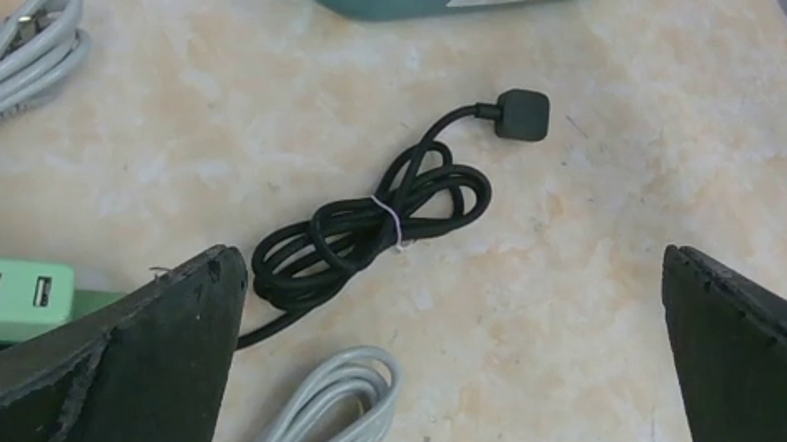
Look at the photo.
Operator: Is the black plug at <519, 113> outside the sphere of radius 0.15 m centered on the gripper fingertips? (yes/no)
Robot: Yes.
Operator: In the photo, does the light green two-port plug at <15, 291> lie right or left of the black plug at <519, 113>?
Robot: Left.
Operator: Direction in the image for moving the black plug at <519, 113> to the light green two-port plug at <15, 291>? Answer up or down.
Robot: Down.
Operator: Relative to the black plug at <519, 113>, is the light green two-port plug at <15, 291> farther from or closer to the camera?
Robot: Closer.
